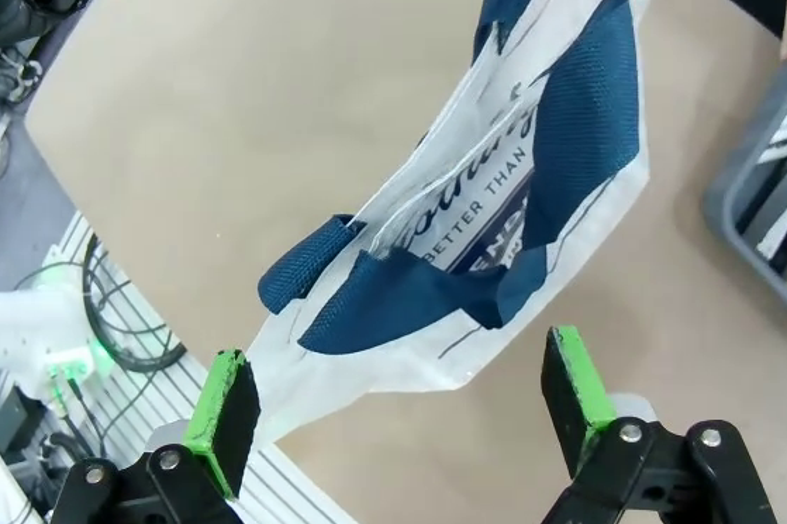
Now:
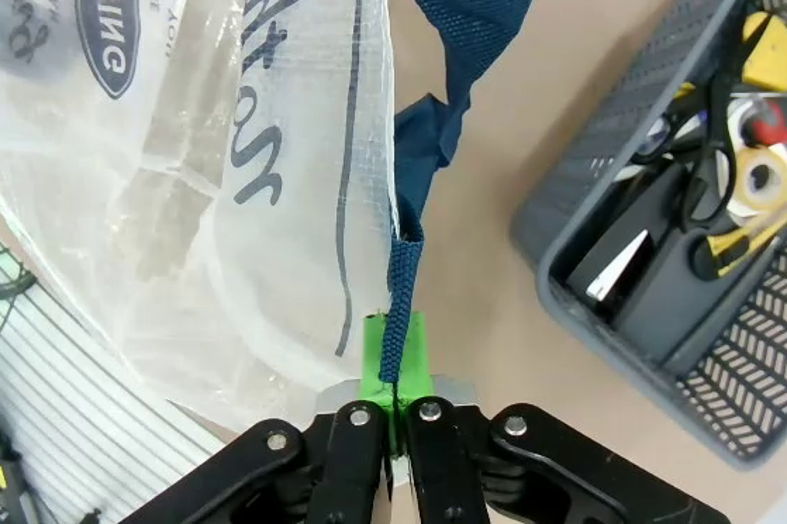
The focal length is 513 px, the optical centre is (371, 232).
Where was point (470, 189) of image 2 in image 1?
[573, 300]
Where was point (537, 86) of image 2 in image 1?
[630, 211]
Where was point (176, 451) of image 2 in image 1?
out of view
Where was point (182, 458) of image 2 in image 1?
out of view
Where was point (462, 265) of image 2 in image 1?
hidden
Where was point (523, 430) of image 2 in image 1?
on the gripper
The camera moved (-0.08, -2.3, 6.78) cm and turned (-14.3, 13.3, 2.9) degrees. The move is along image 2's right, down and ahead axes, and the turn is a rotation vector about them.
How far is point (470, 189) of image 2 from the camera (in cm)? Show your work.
In image 1: (573, 300)
Lens distortion: too large to triangulate
Estimated depth ≈ 34.9 cm
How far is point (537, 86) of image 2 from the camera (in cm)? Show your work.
In image 1: (630, 211)
Lens distortion: too large to triangulate
Estimated depth ≈ 33.6 cm
